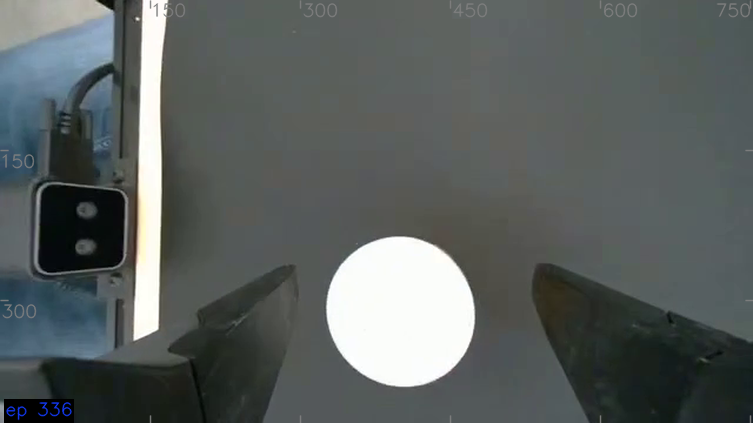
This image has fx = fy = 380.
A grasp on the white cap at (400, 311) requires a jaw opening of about five centimetres.
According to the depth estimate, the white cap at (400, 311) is twelve centimetres from the camera.
